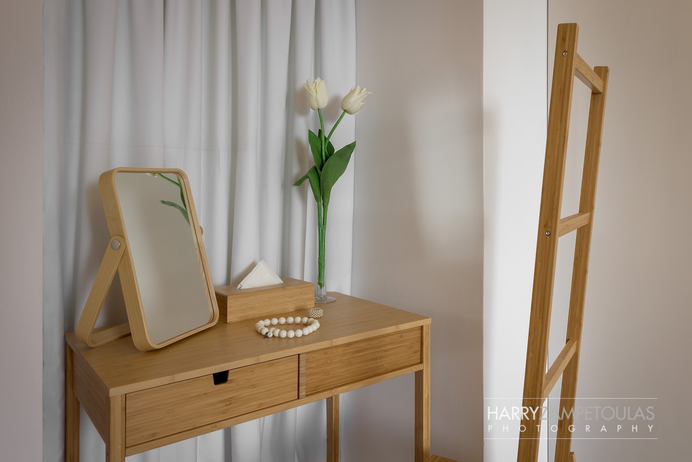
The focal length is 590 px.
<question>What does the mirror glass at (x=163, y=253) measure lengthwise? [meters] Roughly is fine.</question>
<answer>0.33 m</answer>
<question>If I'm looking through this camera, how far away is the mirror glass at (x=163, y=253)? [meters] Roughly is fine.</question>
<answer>1.19 m</answer>
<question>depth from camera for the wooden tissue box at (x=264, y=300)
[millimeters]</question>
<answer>1349 mm</answer>
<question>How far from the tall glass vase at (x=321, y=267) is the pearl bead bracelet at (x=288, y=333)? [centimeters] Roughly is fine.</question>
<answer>35 cm</answer>
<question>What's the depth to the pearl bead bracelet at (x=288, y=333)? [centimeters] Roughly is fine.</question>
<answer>120 cm</answer>
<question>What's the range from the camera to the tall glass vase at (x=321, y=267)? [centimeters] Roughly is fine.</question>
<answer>153 cm</answer>
